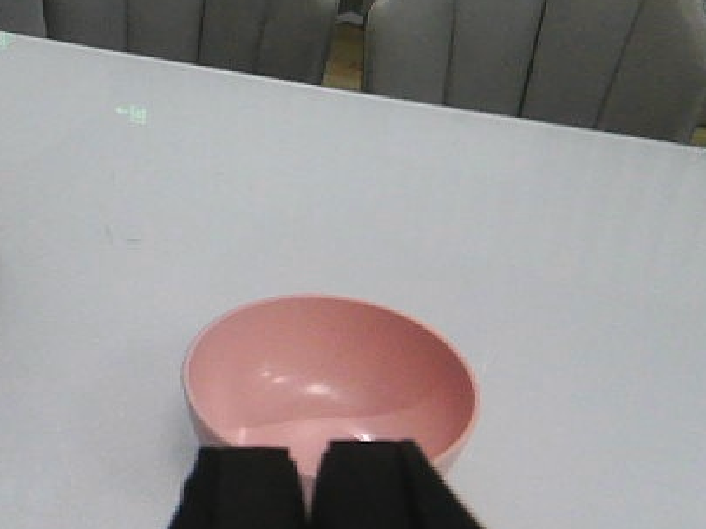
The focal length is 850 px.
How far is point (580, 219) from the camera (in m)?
0.68
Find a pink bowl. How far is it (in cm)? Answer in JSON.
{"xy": [299, 372], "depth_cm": 44.3}
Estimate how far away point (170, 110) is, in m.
0.82
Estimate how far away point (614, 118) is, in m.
1.19
